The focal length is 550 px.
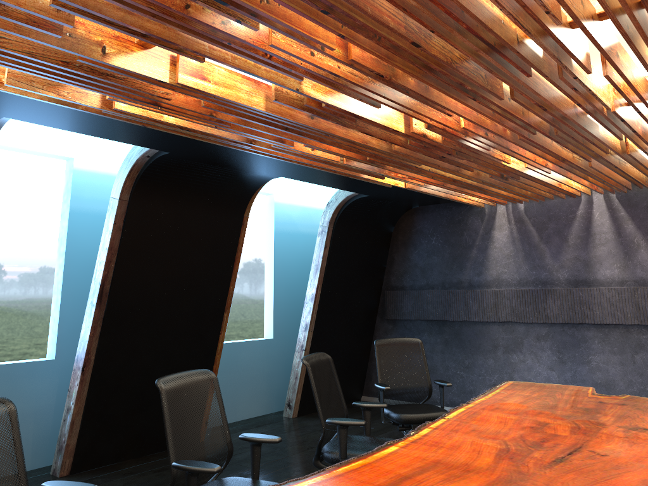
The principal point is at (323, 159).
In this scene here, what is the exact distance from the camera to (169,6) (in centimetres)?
240

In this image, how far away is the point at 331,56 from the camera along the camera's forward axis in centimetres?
290

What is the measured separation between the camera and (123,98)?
3.49 metres

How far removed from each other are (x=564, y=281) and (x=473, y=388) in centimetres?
203

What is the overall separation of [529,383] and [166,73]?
461 cm

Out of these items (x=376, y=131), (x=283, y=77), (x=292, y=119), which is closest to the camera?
(x=283, y=77)

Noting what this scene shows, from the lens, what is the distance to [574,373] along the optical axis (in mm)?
7122

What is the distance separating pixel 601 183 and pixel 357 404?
4062mm

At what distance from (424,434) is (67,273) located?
444 centimetres

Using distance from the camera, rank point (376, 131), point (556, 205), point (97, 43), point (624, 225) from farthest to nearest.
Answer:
point (556, 205)
point (624, 225)
point (376, 131)
point (97, 43)

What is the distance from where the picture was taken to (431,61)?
303 cm

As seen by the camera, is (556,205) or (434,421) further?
(556,205)

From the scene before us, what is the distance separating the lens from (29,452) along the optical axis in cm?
564

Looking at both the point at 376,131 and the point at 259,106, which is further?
the point at 376,131

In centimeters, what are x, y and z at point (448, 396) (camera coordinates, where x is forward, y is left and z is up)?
(813, -183, -347)

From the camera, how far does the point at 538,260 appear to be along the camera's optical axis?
25.1ft

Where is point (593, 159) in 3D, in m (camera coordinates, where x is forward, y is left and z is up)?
(5.67, -2.75, 0.01)

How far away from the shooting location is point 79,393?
5.45 meters

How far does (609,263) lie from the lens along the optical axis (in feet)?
23.2

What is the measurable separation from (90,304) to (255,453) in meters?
2.78

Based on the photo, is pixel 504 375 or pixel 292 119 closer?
pixel 292 119

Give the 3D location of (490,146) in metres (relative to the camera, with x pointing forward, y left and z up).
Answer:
(4.77, -1.43, 0.11)

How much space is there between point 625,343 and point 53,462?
6.56m
